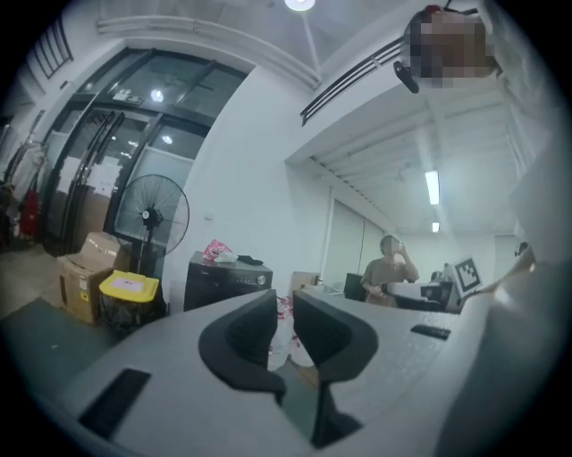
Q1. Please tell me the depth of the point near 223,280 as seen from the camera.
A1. 0.80 m

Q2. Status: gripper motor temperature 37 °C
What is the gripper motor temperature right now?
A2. 37 °C

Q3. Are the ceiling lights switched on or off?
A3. Switched on

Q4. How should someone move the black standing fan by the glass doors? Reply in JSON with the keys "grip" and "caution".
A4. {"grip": "hold the upright pole", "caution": "switch it off first and keep fingers out of the wire cage"}

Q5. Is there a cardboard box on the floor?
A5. Yes, there is a cardboard box on the floor on the left side.

